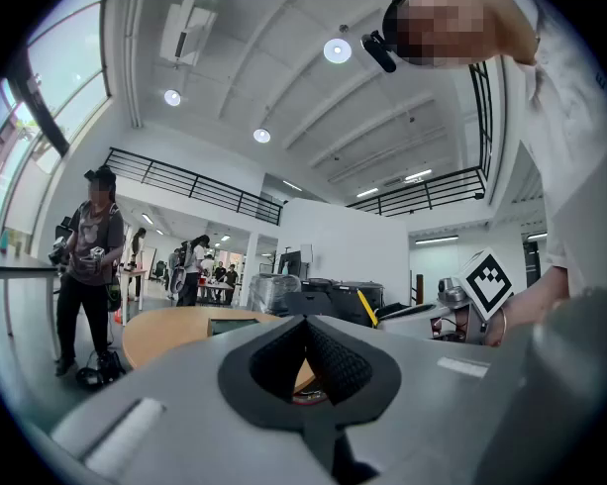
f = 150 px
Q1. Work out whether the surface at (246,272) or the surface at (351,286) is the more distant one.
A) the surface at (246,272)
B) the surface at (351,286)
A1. A

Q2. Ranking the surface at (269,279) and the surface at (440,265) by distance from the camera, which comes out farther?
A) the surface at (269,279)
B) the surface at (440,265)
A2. B

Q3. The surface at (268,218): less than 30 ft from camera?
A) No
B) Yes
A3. B

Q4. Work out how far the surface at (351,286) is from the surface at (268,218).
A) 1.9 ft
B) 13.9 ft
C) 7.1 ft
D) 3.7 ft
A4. B

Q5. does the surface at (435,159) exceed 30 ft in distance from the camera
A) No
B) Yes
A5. A

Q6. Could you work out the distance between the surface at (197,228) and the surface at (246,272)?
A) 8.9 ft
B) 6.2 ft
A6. A

